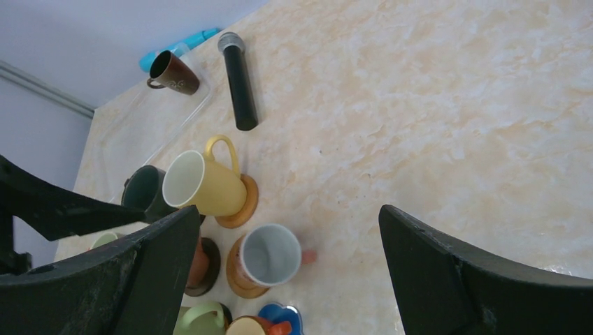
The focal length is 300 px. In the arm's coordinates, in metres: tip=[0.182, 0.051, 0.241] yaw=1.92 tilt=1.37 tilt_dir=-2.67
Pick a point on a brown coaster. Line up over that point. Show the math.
Brown coaster: at (233, 221)
Going straight down, the gripper lands at: (400, 271)
Offset right in the picture ≈ -0.237 m
Offset up in the picture ≈ 0.088 m
Picture right, in the arm's axes = (cos(yaw), sin(yaw)) = (cos(1.92), sin(1.92)) = (-0.342, 0.940)
Picture up, in the arm's axes = (-sin(yaw), cos(yaw)) = (-0.940, -0.342)
Move = offset right · picture right + offset up · picture up = -0.237 · (-0.342, 0.940) + 0.088 · (-0.940, -0.342) = (-0.002, -0.253) m
New position = tip + move = (0.182, 0.051) + (-0.002, -0.253) = (0.180, -0.202) m
Distance to move = √((-0.002)² + (-0.253)²) = 0.253 m
Lined up before the move (within 0.02 m)? 0.253 ≥ 0.02, so no
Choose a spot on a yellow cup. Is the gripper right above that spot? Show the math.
Yellow cup: at (201, 186)
Going straight down, the gripper lands at: (400, 271)
Offset right in the picture ≈ -0.206 m
Offset up in the picture ≈ 0.103 m
Picture right, in the arm's axes = (cos(yaw), sin(yaw)) = (cos(1.92), sin(1.92)) = (-0.342, 0.940)
Picture up, in the arm's axes = (-sin(yaw), cos(yaw)) = (-0.940, -0.342)
Move = offset right · picture right + offset up · picture up = -0.206 · (-0.342, 0.940) + 0.103 · (-0.940, -0.342) = (-0.026, -0.229) m
New position = tip + move = (0.182, 0.051) + (-0.026, -0.229) = (0.156, -0.178) m
Distance to move = √((-0.026)² + (-0.229)²) = 0.230 m
Lined up (within 0.02 m)? 0.230 ≥ 0.02, so no
